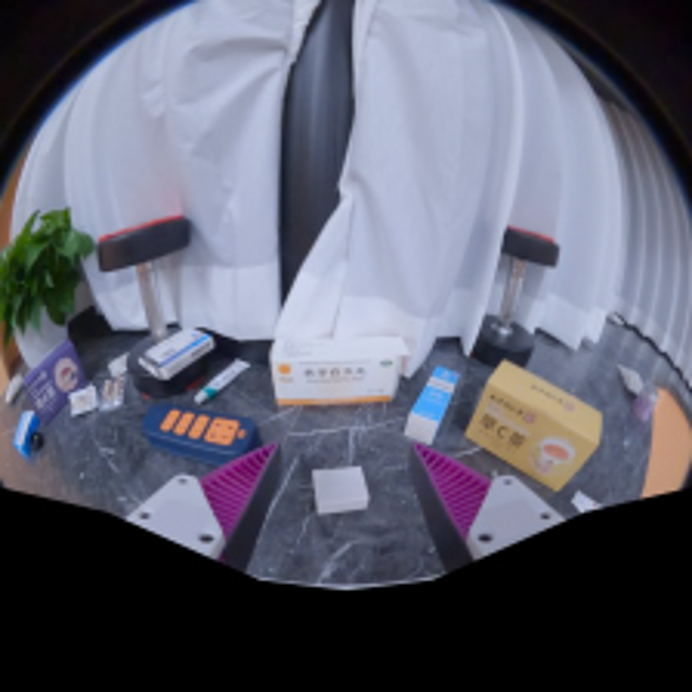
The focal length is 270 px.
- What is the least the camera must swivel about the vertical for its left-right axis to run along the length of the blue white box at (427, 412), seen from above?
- 57°.
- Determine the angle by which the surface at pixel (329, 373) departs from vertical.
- 3°.
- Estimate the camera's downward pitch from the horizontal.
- 31°.
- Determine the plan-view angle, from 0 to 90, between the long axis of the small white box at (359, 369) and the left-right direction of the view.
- 7°.
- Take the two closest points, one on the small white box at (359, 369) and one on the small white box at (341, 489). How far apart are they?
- 12.6 cm.
